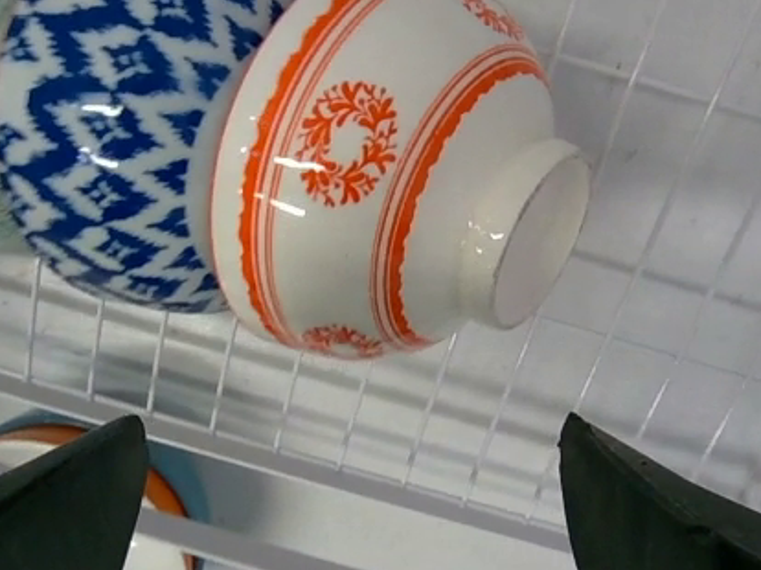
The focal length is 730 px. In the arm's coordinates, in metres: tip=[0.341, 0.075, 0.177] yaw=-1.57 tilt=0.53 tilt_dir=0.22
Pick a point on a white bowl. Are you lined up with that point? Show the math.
White bowl: at (403, 193)
Going straight down, the gripper lands at: (378, 356)
Offset right in the image ≈ 0.009 m
Offset up in the image ≈ 0.045 m
Image right, in the arm's axes = (cos(yaw), sin(yaw)) = (cos(-1.57), sin(-1.57)) = (0.001, -1.000)
Image up, in the arm's axes = (-sin(yaw), cos(yaw)) = (1.000, 0.001)
Move = offset right × image right + offset up × image up = 0.009 × (0.001, -1.000) + 0.045 × (1.000, 0.001) = (0.045, -0.009) m
Goal = tip + move = (0.341, 0.075) + (0.045, -0.009) = (0.386, 0.066) m
Length of the move = √(0.045² + (-0.009)²) = 0.046 m
Lined up (within 0.02 m)? 0.046 ≥ 0.02, so no
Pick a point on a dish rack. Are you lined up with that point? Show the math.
Dish rack: at (747, 313)
Going straight down, the gripper lands at: (378, 356)
Offset right in the image ≈ 0.135 m
Offset up in the image ≈ -0.021 m, ignoring height (the point only appears above the landing spot because of the viewpoint)
Image right, in the arm's axes = (cos(yaw), sin(yaw)) = (cos(-1.57), sin(-1.57)) = (0.001, -1.000)
Image up, in the arm's axes = (-sin(yaw), cos(yaw)) = (1.000, 0.001)
Move = offset right × image right + offset up × image up = 0.135 × (0.001, -1.000) + (-0.021) × (1.000, 0.001) = (-0.021, -0.135) m
Goal = tip + move = (0.341, 0.075) + (-0.021, -0.135) = (0.320, -0.060) m
Length of the move = √((-0.021)² + (-0.135)²) = 0.137 m
Lined up (within 0.02 m)? 0.137 ≥ 0.02, so no
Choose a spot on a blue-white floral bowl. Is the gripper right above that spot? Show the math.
Blue-white floral bowl: at (142, 19)
Going straight down, the gripper lands at: (378, 356)
Offset right in the image ≈ -0.048 m
Offset up in the image ≈ 0.082 m
Image right, in the arm's axes = (cos(yaw), sin(yaw)) = (cos(-1.57), sin(-1.57)) = (0.001, -1.000)
Image up, in the arm's axes = (-sin(yaw), cos(yaw)) = (1.000, 0.001)
Move = offset right × image right + offset up × image up = -0.048 × (0.001, -1.000) + 0.082 × (1.000, 0.001) = (0.082, 0.048) m
Goal = tip + move = (0.341, 0.075) + (0.082, 0.048) = (0.423, 0.123) m
Length of the move = √(0.082² + 0.048²) = 0.095 m
Lined up (within 0.02 m)? 0.095 ≥ 0.02, so no
